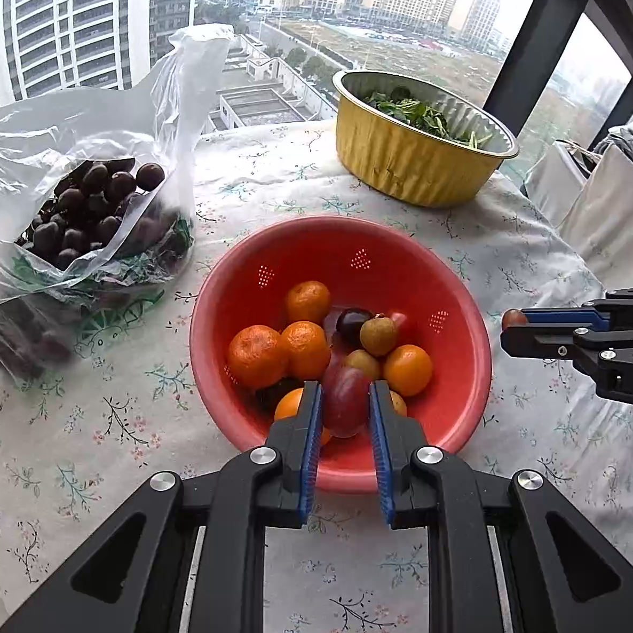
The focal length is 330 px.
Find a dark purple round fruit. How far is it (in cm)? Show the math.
Pixel: (350, 321)
Endpoints: (344, 340), (359, 308)
Apparent size = √((359 − 344)² + (340 − 308)²) = 35 px
Actual size ≈ 2.6 cm
Depth = focal length × actual size / apparent size = 330 × 2.6 / 35 = 24.5 cm
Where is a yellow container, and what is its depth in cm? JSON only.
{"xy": [424, 169], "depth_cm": 32.2}
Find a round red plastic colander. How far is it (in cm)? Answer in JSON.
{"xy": [374, 268], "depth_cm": 26.9}
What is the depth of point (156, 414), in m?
0.20
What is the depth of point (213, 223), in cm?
29.6
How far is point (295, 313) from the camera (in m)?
0.23
